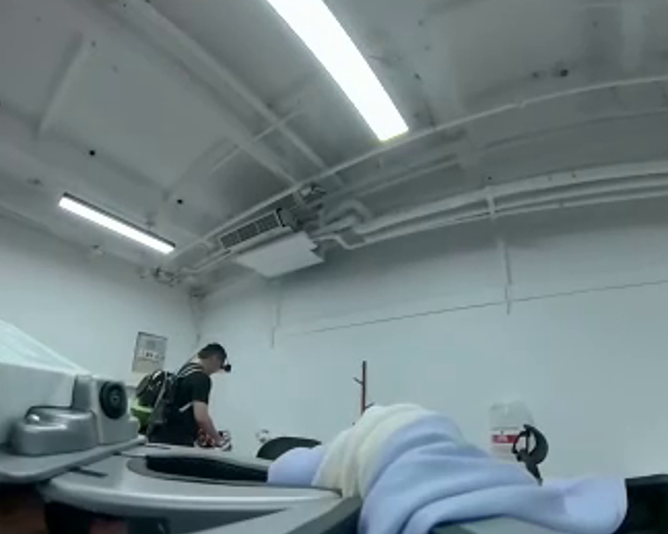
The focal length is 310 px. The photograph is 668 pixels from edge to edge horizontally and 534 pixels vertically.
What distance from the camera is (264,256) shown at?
3.308 meters

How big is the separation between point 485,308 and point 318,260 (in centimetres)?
172.0

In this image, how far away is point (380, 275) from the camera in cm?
299.2

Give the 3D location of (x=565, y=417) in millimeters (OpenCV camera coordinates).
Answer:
(1553, 954, 1551)

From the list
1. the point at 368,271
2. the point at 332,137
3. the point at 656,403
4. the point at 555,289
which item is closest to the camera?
the point at 656,403

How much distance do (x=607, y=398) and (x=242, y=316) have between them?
4001 millimetres

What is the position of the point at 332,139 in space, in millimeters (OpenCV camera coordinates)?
(-26, -1119, 2737)

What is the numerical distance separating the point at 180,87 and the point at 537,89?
9.127ft

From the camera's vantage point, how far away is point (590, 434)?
1.402 meters

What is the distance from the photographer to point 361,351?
275.9cm

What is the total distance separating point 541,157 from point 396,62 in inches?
56.27

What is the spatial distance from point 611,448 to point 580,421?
283 millimetres

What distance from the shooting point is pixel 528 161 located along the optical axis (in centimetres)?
241.1

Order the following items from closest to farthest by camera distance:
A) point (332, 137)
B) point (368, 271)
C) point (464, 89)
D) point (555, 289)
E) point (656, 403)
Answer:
point (656, 403)
point (555, 289)
point (464, 89)
point (332, 137)
point (368, 271)

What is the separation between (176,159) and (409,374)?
292.6 centimetres

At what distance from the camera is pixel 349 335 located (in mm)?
2914

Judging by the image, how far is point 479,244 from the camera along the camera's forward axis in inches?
98.66

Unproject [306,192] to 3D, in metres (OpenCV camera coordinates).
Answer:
(-0.207, -0.546, 2.338)

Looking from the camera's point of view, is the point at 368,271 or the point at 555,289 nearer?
the point at 555,289

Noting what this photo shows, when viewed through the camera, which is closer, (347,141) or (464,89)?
(464,89)

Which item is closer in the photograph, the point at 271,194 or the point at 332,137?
the point at 332,137

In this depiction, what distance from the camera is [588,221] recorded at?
2014 mm

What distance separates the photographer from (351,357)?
2.797 meters
